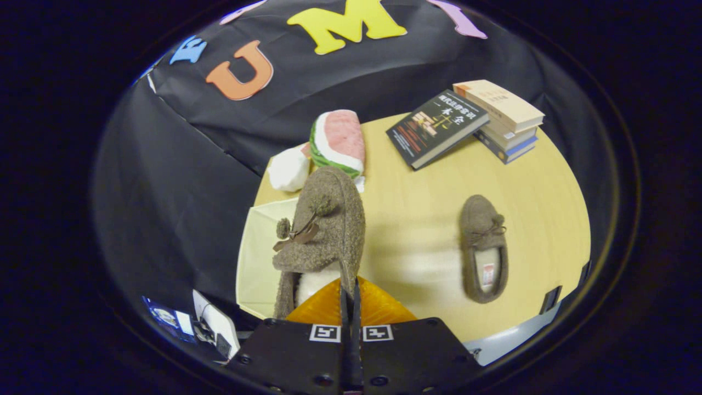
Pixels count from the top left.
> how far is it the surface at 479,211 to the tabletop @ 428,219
122 mm
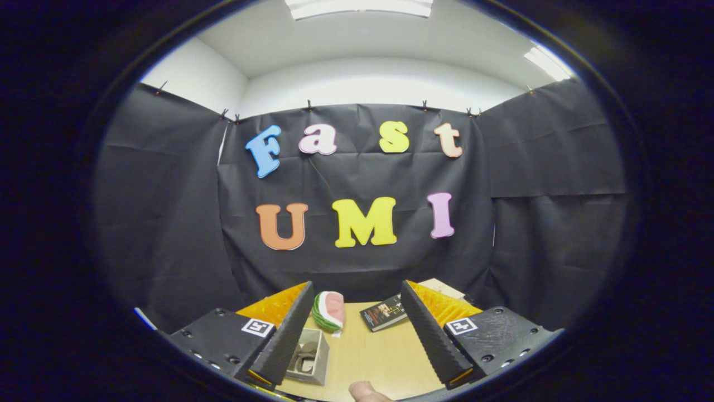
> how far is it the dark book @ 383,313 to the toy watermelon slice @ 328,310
247 mm
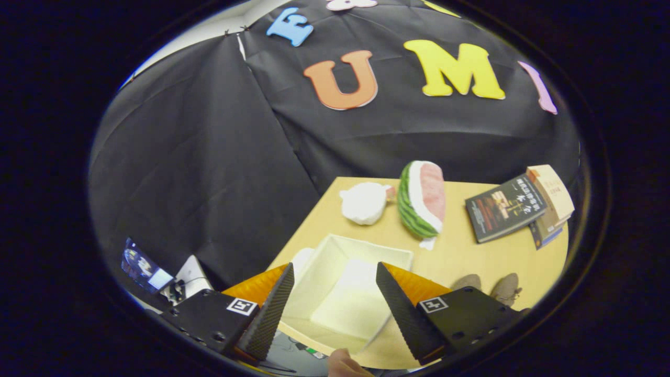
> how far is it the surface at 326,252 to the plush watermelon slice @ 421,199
284 mm
